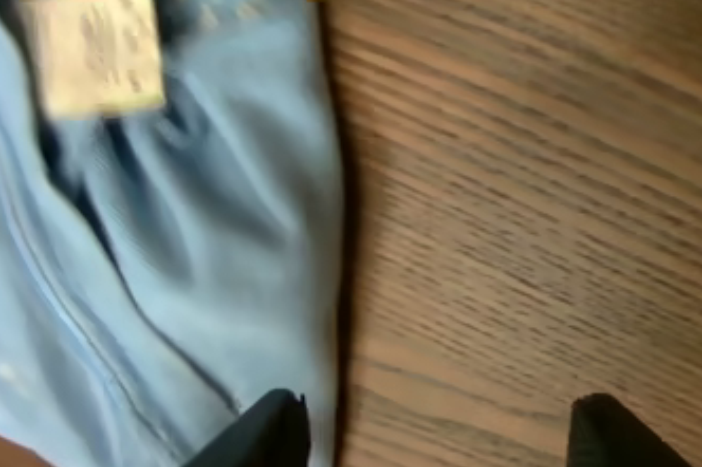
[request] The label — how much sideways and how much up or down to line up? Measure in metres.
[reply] Centering the claw on the label means moving it 0.081m to the left and 0.039m up.
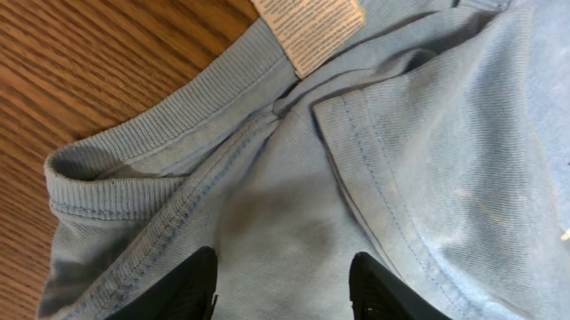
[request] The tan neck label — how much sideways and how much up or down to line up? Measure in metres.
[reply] Centering the claw on the tan neck label means moving it 0.010m to the right and 0.071m up.
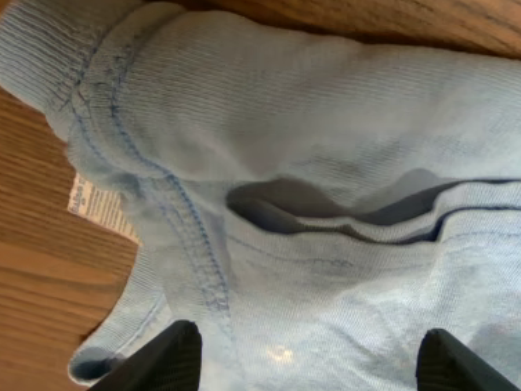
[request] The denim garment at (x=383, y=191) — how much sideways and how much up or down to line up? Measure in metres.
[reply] Centering the claw on the denim garment means moving it 0.021m to the right and 0.016m up.
